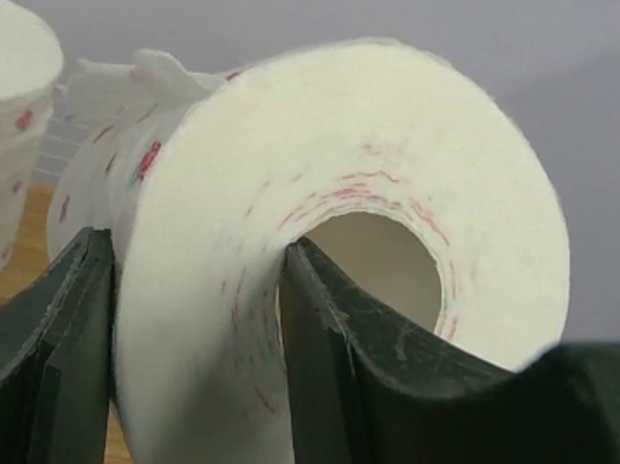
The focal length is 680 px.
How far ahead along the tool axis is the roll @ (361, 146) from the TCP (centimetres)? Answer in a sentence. The remaining forward travel before the fingers are even with the roll @ (361, 146) is 0.6 cm.
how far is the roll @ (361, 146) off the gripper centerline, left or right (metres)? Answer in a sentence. The sideways correction needed to align the end effector with the roll @ (361, 146) is 0.032 m right.
